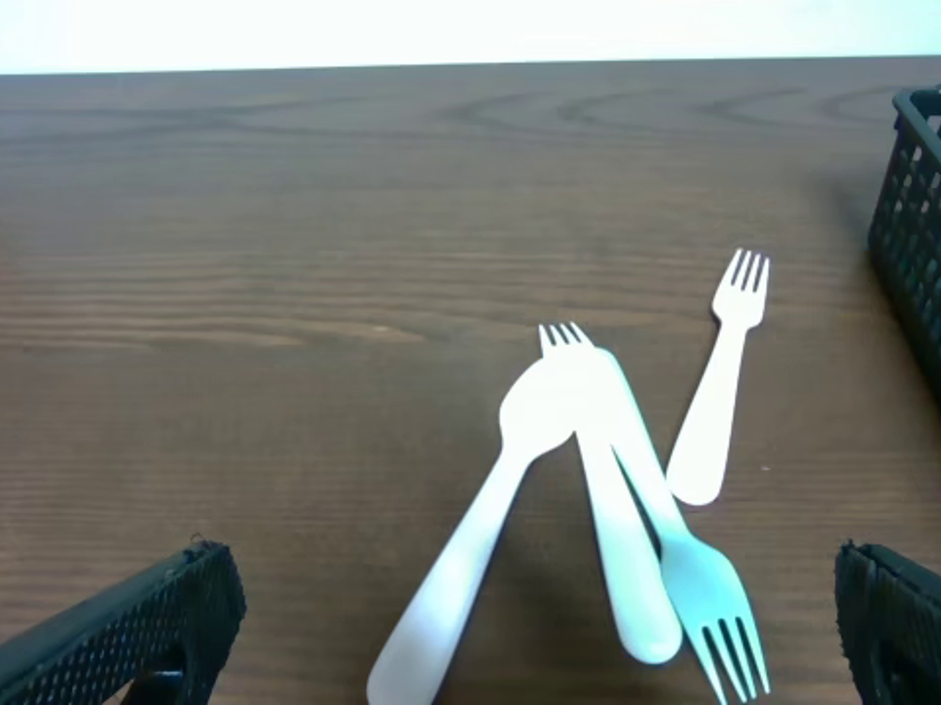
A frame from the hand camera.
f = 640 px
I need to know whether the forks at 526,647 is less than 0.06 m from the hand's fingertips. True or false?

False.

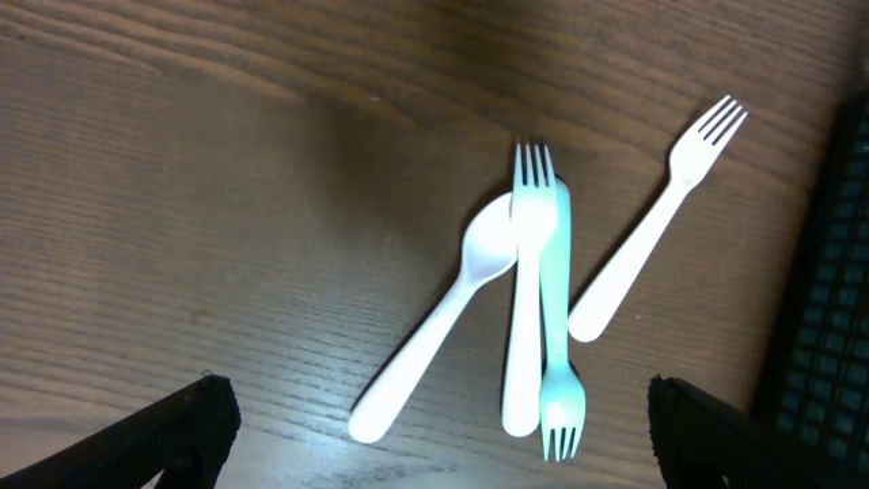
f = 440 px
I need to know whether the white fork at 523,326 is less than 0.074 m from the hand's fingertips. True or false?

False.

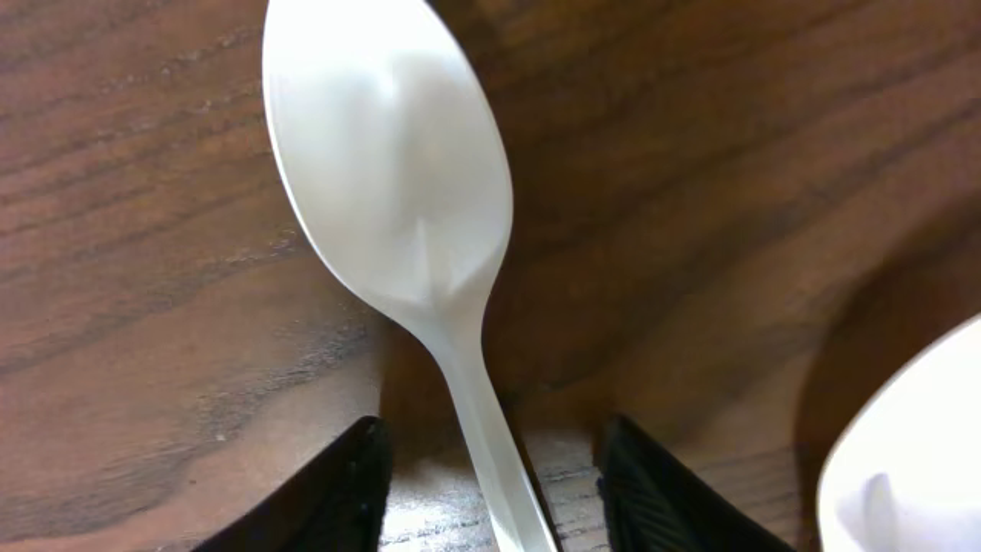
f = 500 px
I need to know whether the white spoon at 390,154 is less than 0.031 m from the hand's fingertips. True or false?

False.

